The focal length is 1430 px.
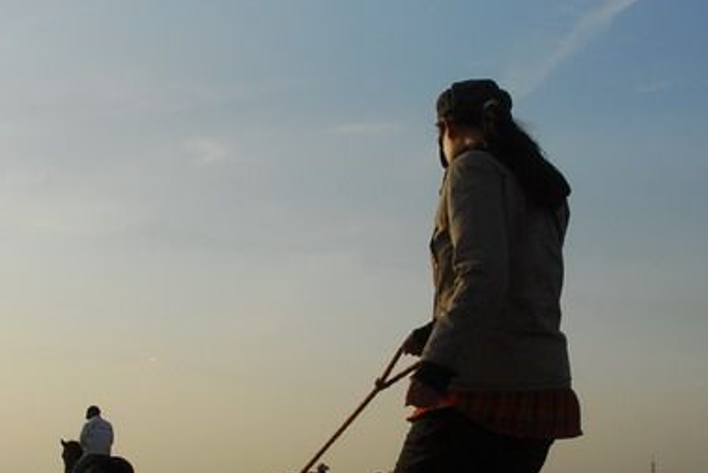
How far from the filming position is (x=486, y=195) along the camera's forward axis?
15.4 feet

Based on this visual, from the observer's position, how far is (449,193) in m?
4.81

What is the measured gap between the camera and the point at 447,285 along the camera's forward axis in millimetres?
4903

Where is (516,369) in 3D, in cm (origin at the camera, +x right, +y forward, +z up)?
(53, 473, -44)

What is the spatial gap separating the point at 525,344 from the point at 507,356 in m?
0.08

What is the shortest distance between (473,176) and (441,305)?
0.47 metres

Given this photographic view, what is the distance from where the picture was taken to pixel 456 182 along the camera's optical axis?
476 centimetres

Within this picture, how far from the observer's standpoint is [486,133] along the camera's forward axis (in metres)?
4.91

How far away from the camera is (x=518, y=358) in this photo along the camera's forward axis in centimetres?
474

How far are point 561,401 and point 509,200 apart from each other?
69 cm

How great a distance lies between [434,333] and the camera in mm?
4635

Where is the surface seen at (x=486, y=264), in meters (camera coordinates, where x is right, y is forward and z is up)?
(0.42, 4.61, -0.09)

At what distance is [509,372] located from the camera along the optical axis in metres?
4.72

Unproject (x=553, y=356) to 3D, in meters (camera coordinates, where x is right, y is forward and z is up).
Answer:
(0.66, 4.84, -0.40)

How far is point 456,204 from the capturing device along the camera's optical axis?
473 centimetres
